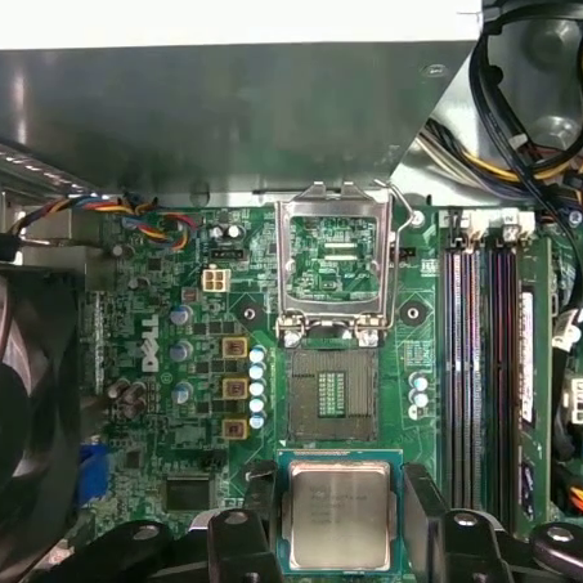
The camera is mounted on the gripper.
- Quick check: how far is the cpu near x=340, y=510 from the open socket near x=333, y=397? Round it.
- 9 centimeters
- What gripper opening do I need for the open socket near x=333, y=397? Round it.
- 4 centimeters
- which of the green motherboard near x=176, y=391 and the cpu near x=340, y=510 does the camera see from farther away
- the green motherboard
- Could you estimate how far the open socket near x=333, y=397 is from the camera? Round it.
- 23 centimeters
